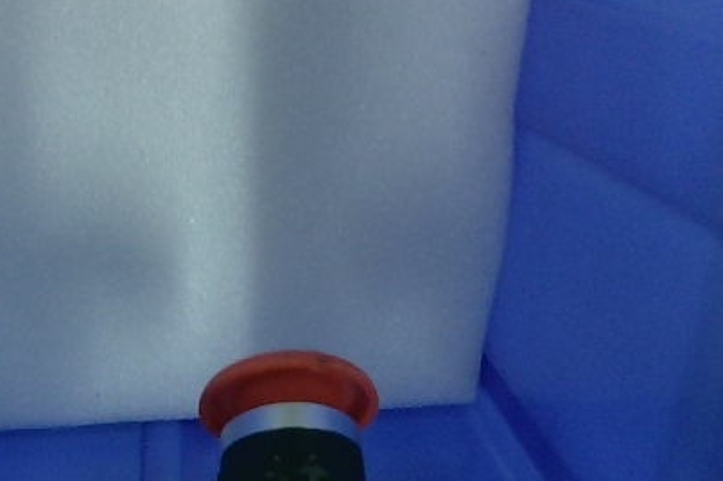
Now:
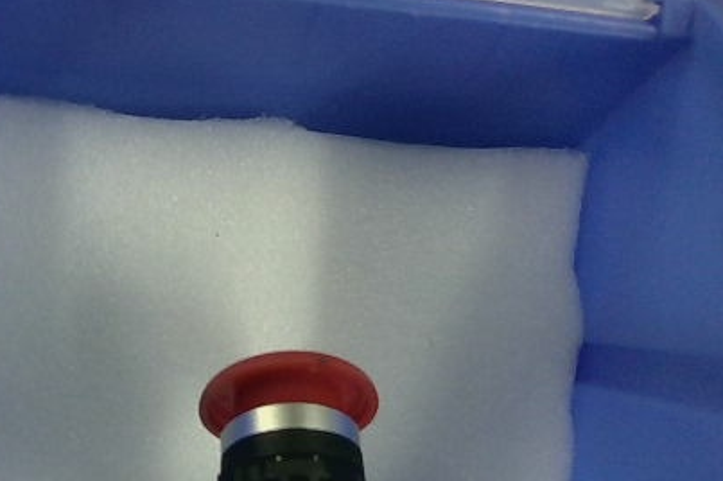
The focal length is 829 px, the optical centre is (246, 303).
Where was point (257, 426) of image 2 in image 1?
moved
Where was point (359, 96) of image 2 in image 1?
out of view
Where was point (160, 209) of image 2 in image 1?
out of view
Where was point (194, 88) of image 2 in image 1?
out of view
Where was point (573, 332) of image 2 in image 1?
out of view
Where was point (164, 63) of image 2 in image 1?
out of view
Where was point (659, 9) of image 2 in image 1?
out of view
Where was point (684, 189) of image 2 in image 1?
out of view
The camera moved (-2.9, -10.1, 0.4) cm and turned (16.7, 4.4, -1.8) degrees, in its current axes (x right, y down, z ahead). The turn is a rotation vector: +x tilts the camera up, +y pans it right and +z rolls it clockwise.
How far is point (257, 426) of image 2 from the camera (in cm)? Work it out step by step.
Match in image 1: it moved, so can't triangulate
Depth ~ 15.7 cm
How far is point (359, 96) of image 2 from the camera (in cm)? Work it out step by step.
Match in image 1: out of view, so can't triangulate
Depth ~ 21.6 cm
